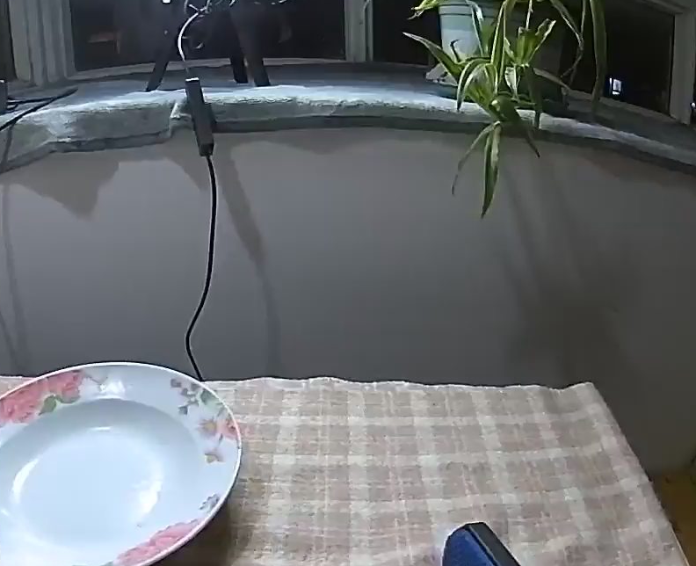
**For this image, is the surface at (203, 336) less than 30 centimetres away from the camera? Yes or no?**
No.

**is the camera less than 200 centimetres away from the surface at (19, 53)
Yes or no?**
Yes.

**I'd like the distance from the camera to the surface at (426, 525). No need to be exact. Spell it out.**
Twenty-eight centimetres.

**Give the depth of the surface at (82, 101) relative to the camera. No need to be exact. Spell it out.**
Forty-six centimetres.

